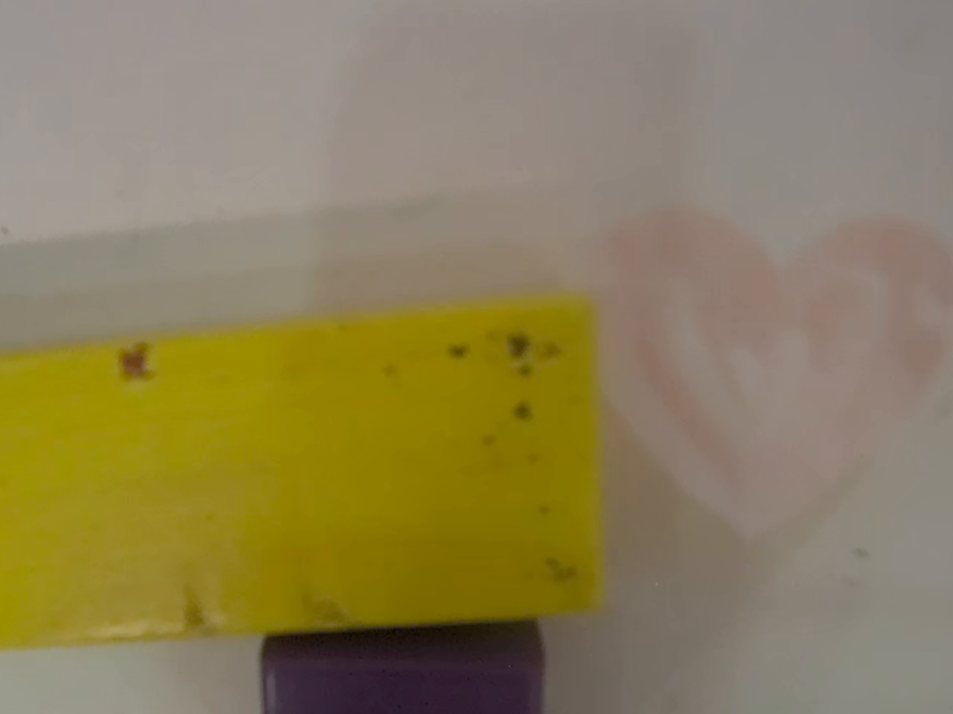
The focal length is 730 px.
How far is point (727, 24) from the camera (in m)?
0.071
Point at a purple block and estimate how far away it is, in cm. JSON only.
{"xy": [401, 713], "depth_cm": 7.6}
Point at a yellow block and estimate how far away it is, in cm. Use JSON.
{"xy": [343, 473], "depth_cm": 7.1}
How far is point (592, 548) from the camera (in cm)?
7.2
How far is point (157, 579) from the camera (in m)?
0.075
